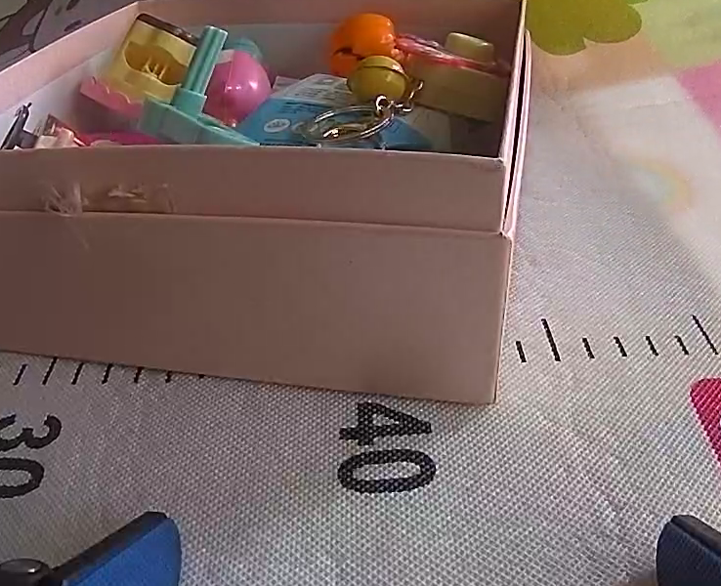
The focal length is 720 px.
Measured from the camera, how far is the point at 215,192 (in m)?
0.16

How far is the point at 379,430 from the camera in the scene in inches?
6.66

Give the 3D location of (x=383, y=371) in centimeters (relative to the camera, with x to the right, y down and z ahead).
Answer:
(0.5, 1.8, 17.1)

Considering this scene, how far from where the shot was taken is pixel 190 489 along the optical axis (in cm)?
16.4

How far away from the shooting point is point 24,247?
177 mm

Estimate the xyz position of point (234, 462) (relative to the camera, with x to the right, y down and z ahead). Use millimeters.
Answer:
(-30, 40, 168)

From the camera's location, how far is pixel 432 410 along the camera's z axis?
0.565 ft

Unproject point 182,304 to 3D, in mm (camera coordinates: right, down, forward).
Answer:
(-43, 2, 173)

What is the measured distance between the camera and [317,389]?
7.05 inches

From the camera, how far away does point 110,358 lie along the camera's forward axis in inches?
7.47

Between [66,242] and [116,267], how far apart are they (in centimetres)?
1.5

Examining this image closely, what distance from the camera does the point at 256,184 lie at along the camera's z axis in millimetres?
153

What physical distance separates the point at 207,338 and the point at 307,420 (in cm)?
3.2

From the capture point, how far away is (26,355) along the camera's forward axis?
19.9cm
